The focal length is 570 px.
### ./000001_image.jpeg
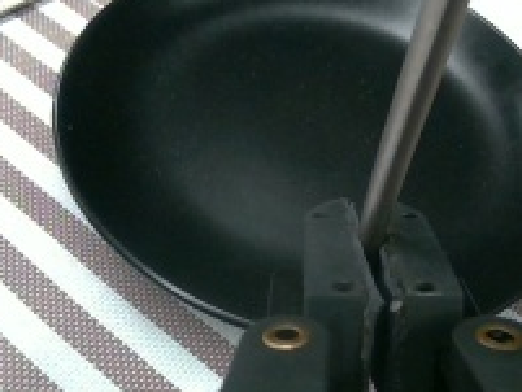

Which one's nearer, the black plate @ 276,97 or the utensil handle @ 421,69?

The utensil handle.

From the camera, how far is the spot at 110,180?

Approx. 206 mm.

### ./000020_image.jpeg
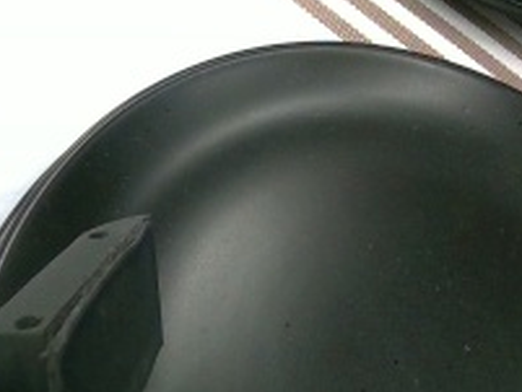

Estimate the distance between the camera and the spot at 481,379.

Approx. 156 mm.

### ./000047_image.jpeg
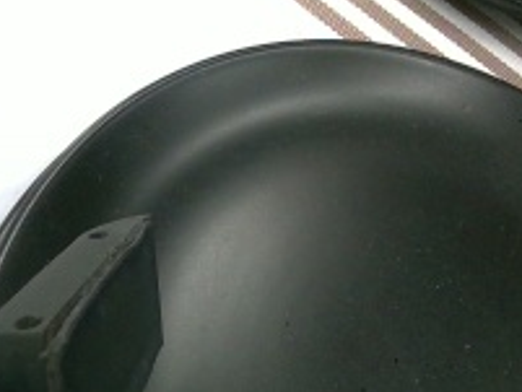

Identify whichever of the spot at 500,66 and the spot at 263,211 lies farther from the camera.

The spot at 500,66.

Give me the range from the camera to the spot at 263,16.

Approx. 247 mm.

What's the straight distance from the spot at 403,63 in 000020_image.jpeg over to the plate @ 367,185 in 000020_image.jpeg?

Approx. 47 mm.

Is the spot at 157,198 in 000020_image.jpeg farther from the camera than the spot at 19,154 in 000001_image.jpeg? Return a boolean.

False

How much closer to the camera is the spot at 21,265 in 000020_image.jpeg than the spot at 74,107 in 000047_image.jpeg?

68 mm.

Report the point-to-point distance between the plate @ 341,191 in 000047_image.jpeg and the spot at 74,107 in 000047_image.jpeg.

Approx. 98 mm.

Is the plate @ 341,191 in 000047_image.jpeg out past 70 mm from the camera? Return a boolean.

True

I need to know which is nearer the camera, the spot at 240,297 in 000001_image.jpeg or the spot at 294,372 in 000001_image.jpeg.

The spot at 294,372 in 000001_image.jpeg.

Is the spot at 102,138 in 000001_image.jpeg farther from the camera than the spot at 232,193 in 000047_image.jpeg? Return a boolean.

True

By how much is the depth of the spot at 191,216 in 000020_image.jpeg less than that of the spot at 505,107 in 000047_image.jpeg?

27 mm.

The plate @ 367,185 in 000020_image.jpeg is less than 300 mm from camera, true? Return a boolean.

True

